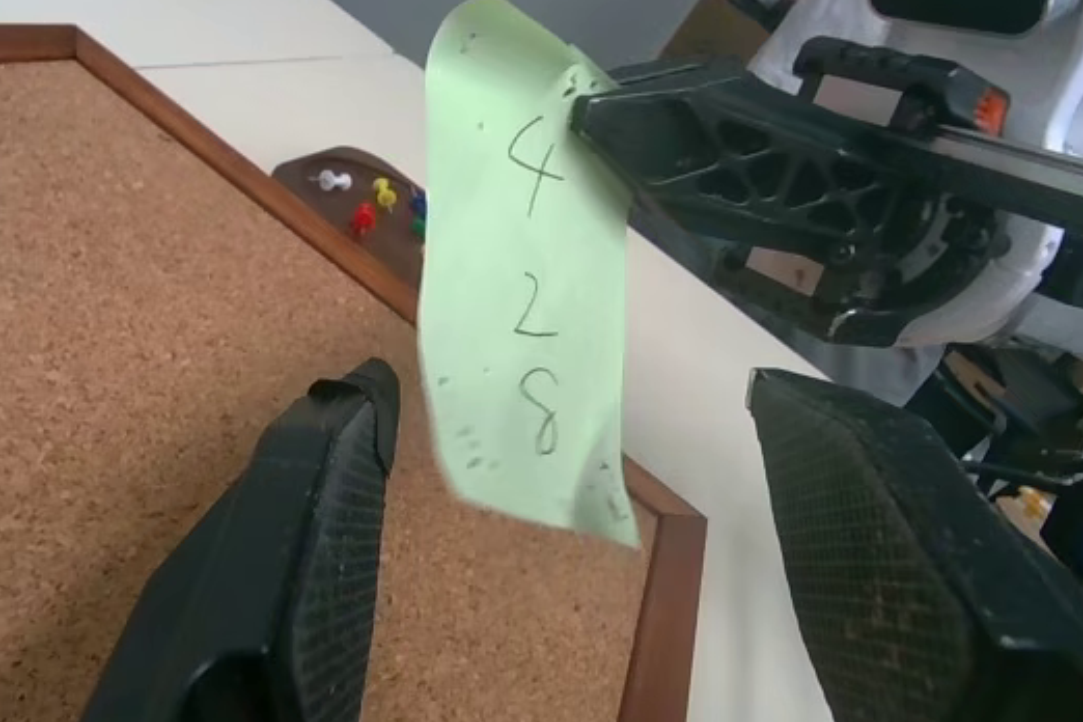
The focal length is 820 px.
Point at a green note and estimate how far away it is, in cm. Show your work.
Location: (519, 328)
Endpoints: (517, 10), (530, 520)
Size in pixels = sqrt((530 - 517)^2 + (520 - 10)^2) = 510 px
Real size ≈ 7.5 cm
Distance from the camera = focal length * real size / size in pixels = 820 * 7.5 / 510 = 12.1 cm
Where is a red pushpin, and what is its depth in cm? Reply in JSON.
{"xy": [364, 220], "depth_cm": 31.1}
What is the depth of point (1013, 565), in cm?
6.2
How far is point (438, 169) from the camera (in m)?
0.116
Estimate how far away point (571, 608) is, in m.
0.213
